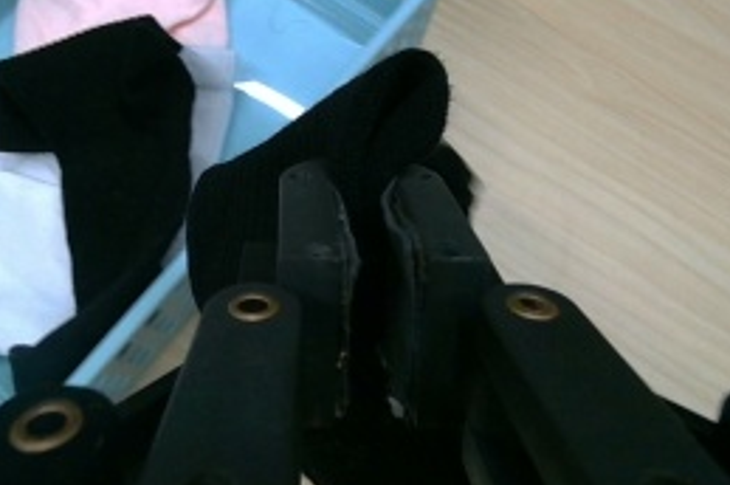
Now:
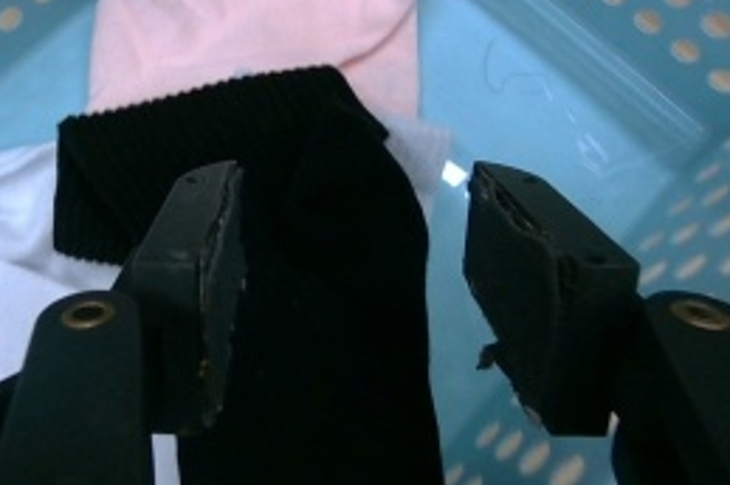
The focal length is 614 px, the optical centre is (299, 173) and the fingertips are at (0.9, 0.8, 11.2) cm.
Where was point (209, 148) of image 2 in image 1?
[78, 67]
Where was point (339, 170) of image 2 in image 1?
[146, 64]
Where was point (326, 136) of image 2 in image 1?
[139, 48]
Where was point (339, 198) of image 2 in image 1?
[148, 80]
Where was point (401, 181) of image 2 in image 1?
[182, 69]
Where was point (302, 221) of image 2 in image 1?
[129, 96]
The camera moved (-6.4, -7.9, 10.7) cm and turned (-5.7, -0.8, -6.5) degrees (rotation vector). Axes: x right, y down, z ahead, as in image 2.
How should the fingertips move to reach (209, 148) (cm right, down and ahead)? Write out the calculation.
Same point in image 1: (78, 67)
Lens distortion: small
Corrected for the turn = (78, 67) rotated by (5.7, 0.8, 6.5) degrees = (99, -21)
Parallax in y = -21 - 148 = -169 px
Pixels from centre = -21 - 173 = -194 px
Depth = (focal length * move down - pixels from centre * move ahead) / parallax = (614 * (-7.9) - (-194) * 10.7) / (-169) = (-4850.6 - (-2075.8)) / (-169) = -2774.8 / (-169) = 16.4 cm
Right of the camera = (x - centre x) * depth / focal length = (209 - 299) * 16.4 / 614 = -2.4 cm
Down from the camera = (y - centre y) * depth / focal length = (148 - 173) * 16.4 / 614 = -0.7 cm
Offset = (right, down, depth) - fingertips = (-2.4, -0.7, 16.4) - (0.9, 0.8, 11.2) = (-3.3, -1.5, 5.2) cm
Between the fingers? no
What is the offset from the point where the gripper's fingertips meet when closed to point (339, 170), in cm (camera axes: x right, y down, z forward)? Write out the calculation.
Same point in image 1: (146, 64)
Lens distortion: small
Corrected for the turn = (146, 64) rotated by (5.7, 0.8, 6.5) degrees = (169, -16)
Parallax in y = -16 - 170 = -186 px
Pixels from centre = -16 - 173 = -189 px
Depth = (focal length * move down - pixels from centre * move ahead) / parallax = (614 * (-7.9) - (-189) * 10.7) / (-186) = (-4850.6 - (-2022.3)) / (-186) = -2828.3 / (-186) = 15.2 cm
Right of the camera = (x - centre x) * depth / focal length = (339 - 299) * 15.2 / 614 = 1.0 cm
Down from the camera = (y - centre y) * depth / focal length = (170 - 173) * 15.2 / 614 = -0.1 cm
Offset = (right, down, depth) - fingertips = (1.0, -0.1, 15.2) - (0.9, 0.8, 11.2) = (0.1, -0.9, 4.0) cm
Between the fingers? no
